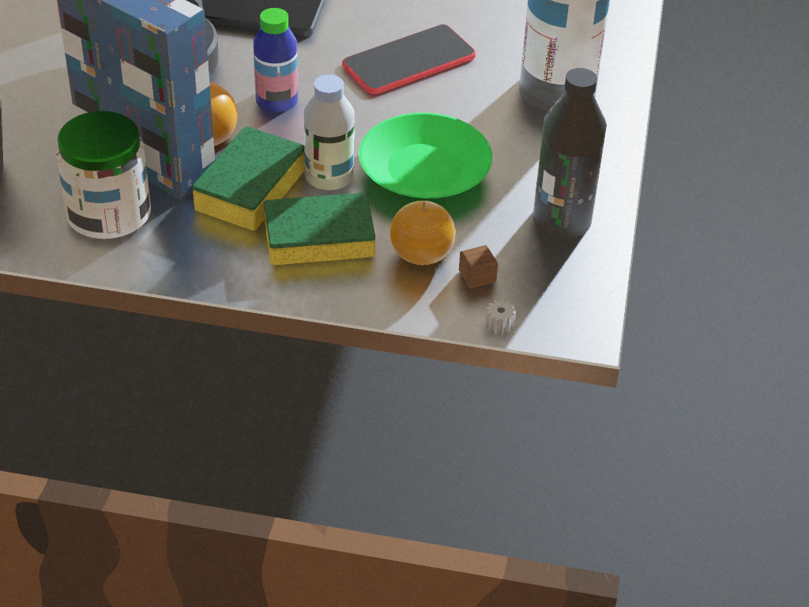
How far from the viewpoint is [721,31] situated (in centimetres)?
337.6

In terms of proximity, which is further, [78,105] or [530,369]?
[78,105]

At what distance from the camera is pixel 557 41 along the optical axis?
66.22 inches

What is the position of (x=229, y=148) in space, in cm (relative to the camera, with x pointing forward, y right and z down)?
(163.4, -18.3, -16.1)

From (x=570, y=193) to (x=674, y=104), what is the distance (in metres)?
1.699

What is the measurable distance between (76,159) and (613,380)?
55.8cm

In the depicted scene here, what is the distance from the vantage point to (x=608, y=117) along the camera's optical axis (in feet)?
5.730

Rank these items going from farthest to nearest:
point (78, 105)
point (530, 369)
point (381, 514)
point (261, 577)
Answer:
point (381, 514) → point (78, 105) → point (530, 369) → point (261, 577)

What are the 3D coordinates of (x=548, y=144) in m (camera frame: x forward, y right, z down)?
(1.533, 0.141, -0.156)

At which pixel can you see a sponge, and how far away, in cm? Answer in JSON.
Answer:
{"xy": [319, 228], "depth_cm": 155.8}

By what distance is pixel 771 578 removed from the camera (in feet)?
7.766

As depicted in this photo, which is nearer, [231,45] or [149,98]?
[149,98]

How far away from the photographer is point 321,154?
1612 mm

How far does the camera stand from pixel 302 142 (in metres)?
1.699

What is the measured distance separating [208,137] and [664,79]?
182.1 cm

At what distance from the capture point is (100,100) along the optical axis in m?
1.612

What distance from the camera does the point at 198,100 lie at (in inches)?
61.72

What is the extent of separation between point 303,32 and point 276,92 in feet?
0.473
